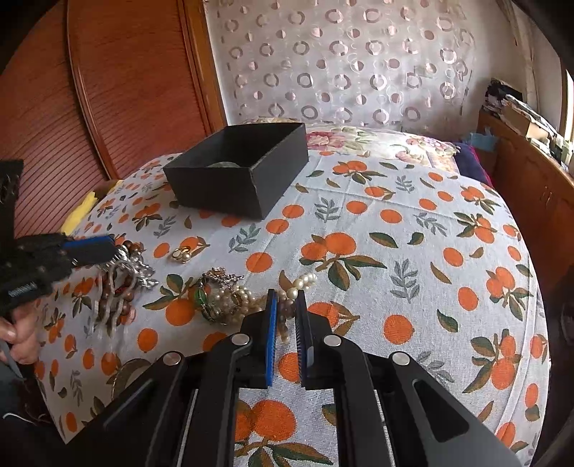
1. Depth of point <400, 297> from the viewer? Report lengths in mm.
136 millimeters
2. Give me the range from the camera to point <274, 88>. Report lengths in mm.
1711 millimeters
3. In terms of distance from the camera, does point <156, 348> exceed point <156, 197>? Yes or no?
no
4. the depth at point <225, 101>? Report lengths in mm.
1924 millimeters
